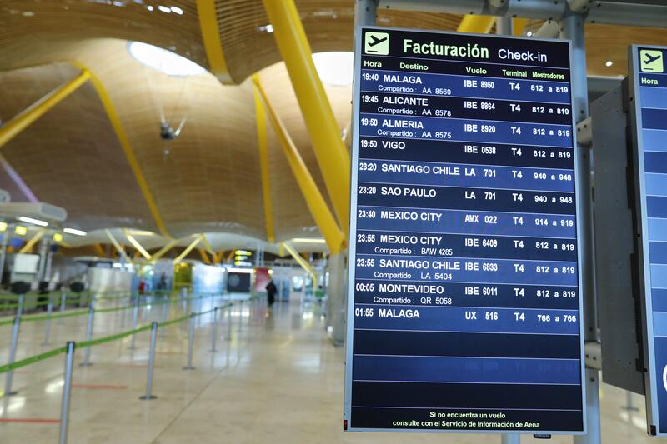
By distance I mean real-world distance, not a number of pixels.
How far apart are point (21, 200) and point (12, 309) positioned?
2311 centimetres

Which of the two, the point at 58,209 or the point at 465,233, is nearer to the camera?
the point at 465,233

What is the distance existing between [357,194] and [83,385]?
277 inches

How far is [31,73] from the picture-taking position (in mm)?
29656

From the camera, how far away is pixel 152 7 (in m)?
16.5

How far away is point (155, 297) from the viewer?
38.2 meters

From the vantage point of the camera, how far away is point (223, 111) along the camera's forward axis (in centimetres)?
3353

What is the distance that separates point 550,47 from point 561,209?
0.92 m

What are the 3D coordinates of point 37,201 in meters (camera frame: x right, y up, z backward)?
(-24.29, 1.71, -41.25)

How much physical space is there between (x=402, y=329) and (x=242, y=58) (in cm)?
1806

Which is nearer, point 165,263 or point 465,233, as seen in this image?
point 465,233

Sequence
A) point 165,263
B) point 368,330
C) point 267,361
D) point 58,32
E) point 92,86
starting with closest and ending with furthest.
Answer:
point 368,330, point 267,361, point 58,32, point 92,86, point 165,263

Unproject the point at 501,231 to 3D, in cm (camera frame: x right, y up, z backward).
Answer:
(84, -5, -253)

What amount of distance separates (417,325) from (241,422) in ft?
14.1

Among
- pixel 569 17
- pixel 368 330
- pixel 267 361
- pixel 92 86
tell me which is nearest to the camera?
pixel 368 330

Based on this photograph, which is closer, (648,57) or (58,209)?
(648,57)

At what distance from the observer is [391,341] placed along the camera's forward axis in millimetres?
2385

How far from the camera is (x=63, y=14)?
17.6m

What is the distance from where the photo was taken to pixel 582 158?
9.20ft

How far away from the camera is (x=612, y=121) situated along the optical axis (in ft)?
8.30

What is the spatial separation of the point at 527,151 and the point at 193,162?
126 feet

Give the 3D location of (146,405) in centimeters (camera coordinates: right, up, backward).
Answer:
(-247, -242, -664)

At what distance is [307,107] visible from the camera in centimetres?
1142
